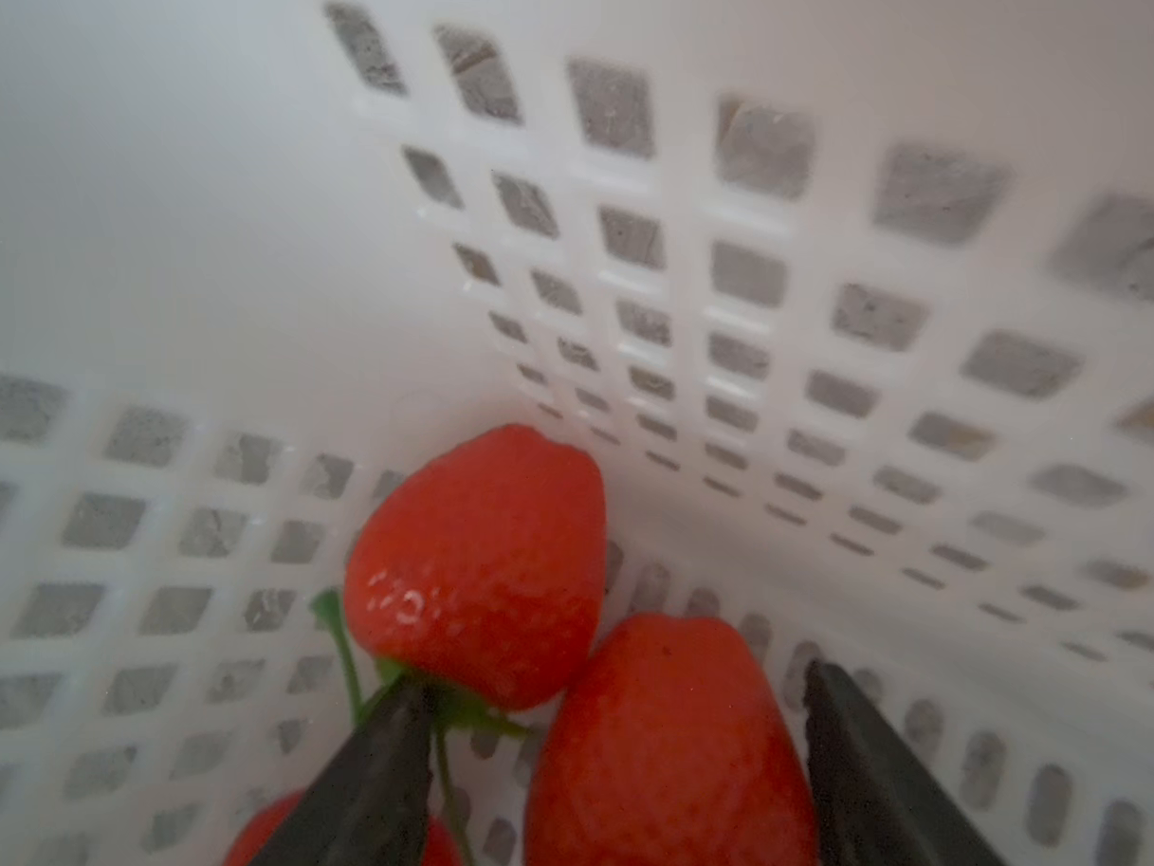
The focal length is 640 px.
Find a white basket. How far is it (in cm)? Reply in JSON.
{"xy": [1018, 158], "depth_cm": 4.3}
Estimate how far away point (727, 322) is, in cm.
6.9
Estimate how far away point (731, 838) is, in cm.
7.4
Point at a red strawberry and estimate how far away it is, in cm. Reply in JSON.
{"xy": [671, 803], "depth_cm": 7.5}
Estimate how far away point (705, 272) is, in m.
0.063
